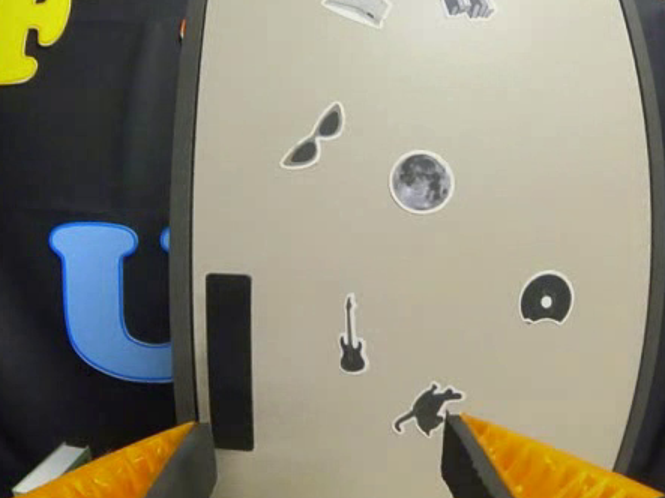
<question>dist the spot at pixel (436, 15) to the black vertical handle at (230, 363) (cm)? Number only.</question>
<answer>32.9</answer>
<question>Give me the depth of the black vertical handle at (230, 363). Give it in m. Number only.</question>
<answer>0.338</answer>
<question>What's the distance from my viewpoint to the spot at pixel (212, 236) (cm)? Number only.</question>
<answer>33.5</answer>
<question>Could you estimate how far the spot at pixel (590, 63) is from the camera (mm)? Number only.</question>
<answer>319</answer>
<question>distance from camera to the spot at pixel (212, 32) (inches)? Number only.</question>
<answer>12.9</answer>
